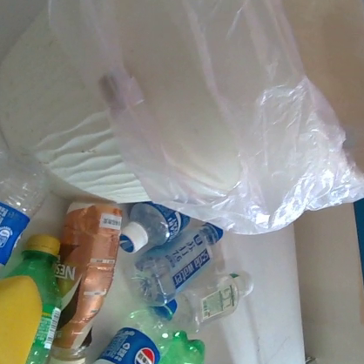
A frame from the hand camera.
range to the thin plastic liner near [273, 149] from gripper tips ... 9.1 cm.
